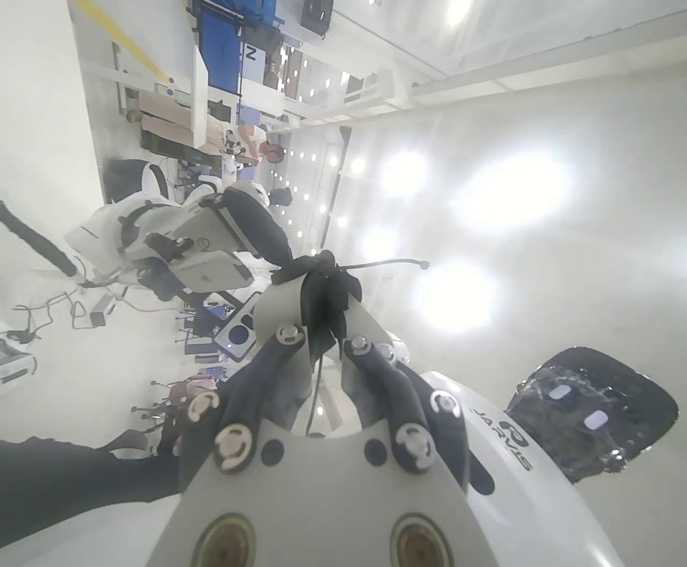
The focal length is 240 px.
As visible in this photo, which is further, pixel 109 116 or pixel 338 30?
pixel 338 30

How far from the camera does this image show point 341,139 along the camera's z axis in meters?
5.87

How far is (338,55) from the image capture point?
469.3 centimetres

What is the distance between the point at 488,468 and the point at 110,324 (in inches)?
105.63

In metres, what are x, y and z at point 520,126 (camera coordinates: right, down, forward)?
(2.827, -2.299, 3.552)

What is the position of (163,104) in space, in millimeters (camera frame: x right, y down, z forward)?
(-1552, -1645, 2233)

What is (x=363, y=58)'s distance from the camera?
4.70m

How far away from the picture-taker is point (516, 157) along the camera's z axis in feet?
11.62

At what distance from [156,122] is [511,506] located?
128.68 inches

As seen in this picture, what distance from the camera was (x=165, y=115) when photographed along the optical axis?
7.458ft

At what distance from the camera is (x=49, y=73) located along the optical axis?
1.050 ft

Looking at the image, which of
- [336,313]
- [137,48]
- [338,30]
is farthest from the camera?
[338,30]

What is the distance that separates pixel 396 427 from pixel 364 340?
32 mm

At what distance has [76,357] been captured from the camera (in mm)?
1586

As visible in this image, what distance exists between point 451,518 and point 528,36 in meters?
5.67

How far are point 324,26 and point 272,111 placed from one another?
172.6 cm

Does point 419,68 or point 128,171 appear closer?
point 128,171

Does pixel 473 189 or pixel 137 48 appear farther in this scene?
pixel 473 189

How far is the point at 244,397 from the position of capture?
0.07m

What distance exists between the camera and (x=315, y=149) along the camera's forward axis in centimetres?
623.1

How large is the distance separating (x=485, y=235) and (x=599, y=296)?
148.6 cm

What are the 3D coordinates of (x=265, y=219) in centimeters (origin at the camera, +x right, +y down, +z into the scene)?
(-4.6, -4.4, 16.8)

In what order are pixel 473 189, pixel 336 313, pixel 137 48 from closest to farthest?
pixel 336 313, pixel 137 48, pixel 473 189
